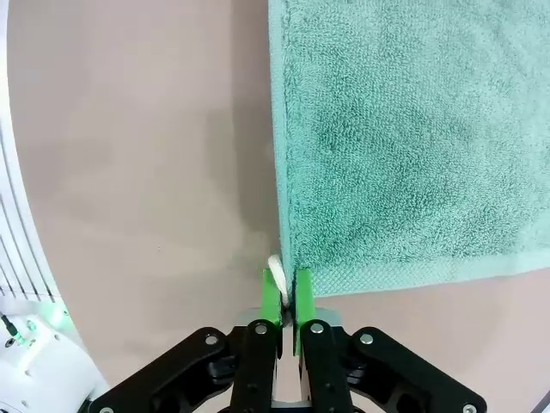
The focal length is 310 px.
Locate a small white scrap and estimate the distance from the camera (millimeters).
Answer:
(275, 269), 131 millimeters

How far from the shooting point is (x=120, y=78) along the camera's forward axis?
12.2 cm

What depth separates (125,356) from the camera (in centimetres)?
19.4

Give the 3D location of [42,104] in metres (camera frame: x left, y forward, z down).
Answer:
(0.122, 0.122, -0.056)

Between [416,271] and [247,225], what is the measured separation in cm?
9.2

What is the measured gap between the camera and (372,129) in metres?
0.126

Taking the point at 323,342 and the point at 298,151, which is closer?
the point at 323,342

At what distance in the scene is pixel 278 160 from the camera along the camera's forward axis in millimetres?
122

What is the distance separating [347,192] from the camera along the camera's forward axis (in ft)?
0.439

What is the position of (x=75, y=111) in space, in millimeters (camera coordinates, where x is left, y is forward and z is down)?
(100, 126, -50)

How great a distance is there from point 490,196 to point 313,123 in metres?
0.110

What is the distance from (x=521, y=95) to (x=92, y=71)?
0.736 feet

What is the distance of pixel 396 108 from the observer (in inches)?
5.01

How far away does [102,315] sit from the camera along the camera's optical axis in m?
0.177

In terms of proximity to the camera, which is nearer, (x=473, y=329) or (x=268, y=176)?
(x=268, y=176)

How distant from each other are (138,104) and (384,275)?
0.146 metres

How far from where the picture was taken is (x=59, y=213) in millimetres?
147

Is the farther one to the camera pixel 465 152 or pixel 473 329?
pixel 473 329
